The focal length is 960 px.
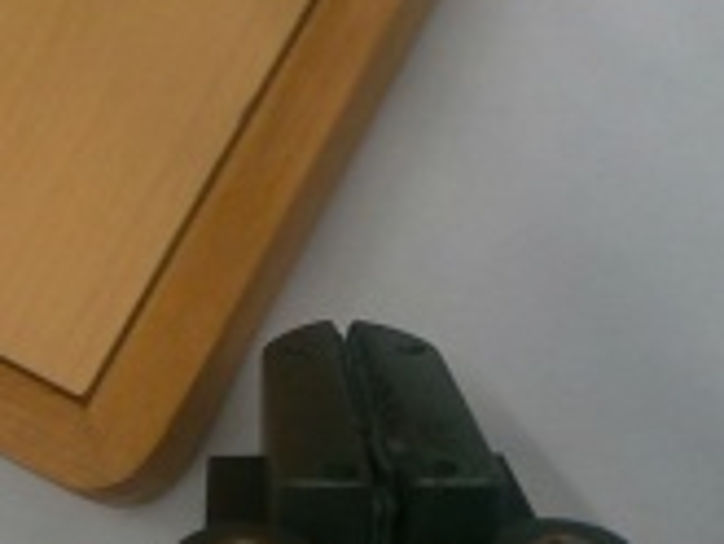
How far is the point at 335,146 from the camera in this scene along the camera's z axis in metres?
0.117

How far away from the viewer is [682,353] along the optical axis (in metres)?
0.122

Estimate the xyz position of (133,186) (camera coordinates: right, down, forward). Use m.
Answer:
(-0.027, -0.010, 0.109)

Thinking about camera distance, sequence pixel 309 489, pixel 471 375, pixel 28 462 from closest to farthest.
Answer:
pixel 309 489 → pixel 28 462 → pixel 471 375

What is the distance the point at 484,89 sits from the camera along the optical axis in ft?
0.434

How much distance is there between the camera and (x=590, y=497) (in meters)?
0.116

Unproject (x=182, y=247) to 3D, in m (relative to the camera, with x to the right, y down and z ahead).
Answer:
(-0.021, -0.003, 0.108)

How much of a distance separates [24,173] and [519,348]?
2.51 inches

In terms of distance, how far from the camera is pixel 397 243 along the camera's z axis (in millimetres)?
125

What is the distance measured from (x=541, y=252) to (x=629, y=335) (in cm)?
1.5

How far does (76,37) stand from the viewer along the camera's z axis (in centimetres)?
11.4

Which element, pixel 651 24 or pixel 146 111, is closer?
pixel 146 111

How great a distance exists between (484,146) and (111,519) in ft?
0.223

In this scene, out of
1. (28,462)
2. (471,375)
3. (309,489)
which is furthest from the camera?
(471,375)

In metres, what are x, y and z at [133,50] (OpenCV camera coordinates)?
(-0.028, -0.026, 0.114)

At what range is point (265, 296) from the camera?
103mm

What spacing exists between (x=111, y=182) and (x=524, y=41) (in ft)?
0.199

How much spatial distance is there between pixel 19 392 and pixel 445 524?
0.172 ft

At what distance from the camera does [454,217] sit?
0.126 meters

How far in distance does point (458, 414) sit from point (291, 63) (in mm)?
50

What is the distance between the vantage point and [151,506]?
11.3 centimetres

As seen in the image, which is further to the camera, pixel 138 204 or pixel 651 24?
pixel 651 24

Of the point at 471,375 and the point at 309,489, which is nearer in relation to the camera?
the point at 309,489
